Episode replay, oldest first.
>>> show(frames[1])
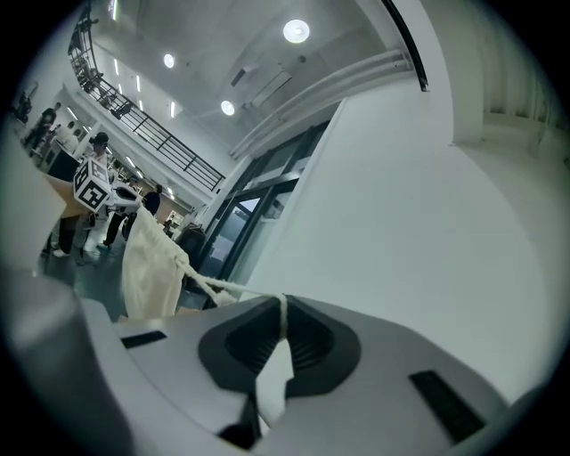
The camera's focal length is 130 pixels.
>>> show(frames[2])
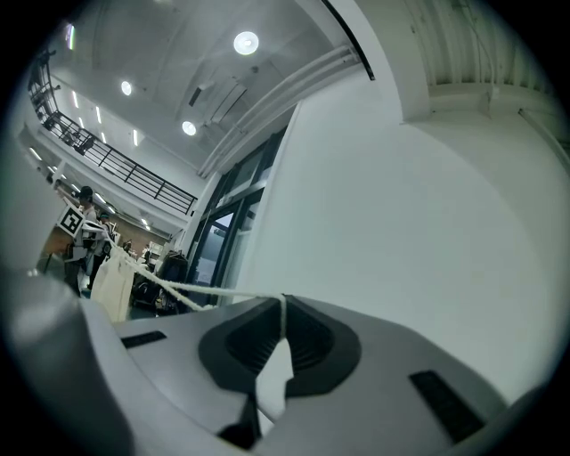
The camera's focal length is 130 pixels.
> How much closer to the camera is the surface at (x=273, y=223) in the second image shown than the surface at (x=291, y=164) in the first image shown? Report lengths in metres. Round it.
1.4 m.
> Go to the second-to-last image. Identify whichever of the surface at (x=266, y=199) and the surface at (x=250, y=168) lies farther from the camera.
The surface at (x=250, y=168).
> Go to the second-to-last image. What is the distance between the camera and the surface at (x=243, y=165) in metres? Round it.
4.4 m.
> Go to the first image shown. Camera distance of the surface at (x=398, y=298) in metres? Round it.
0.4 m.
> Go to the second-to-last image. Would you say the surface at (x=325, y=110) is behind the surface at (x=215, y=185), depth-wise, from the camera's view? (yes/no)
No.
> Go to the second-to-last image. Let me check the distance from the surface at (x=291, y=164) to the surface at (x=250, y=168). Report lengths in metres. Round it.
2.5 m.
